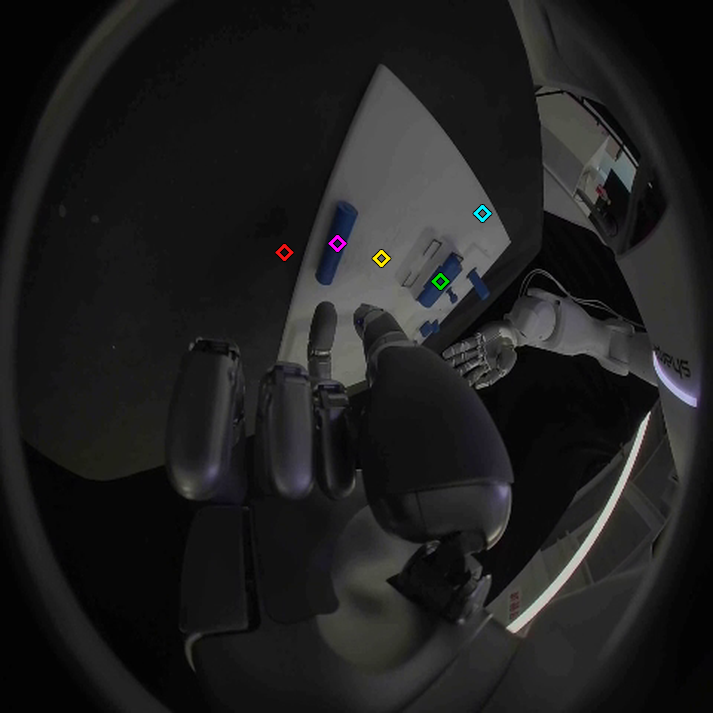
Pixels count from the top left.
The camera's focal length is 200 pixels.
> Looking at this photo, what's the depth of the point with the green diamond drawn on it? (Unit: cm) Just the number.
20.7
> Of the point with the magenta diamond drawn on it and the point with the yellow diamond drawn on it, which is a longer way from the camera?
point with the yellow diamond drawn on it
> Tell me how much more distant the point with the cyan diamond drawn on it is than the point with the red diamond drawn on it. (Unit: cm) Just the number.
6.0
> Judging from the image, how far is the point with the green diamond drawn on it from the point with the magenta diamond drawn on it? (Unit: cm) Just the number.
13.9
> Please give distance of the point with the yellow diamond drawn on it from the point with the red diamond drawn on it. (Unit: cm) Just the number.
8.8
